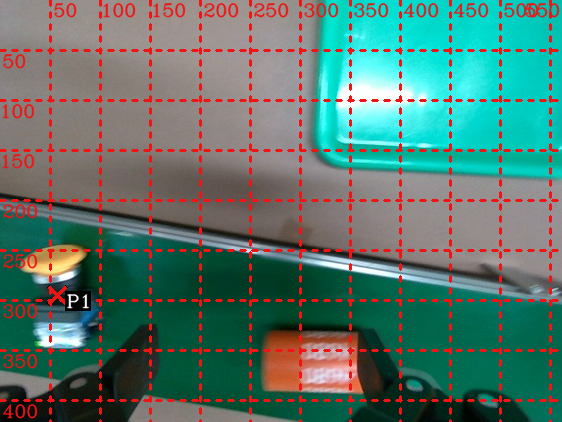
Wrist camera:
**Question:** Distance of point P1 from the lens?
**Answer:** 262 mm.

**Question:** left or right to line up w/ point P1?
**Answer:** Left.

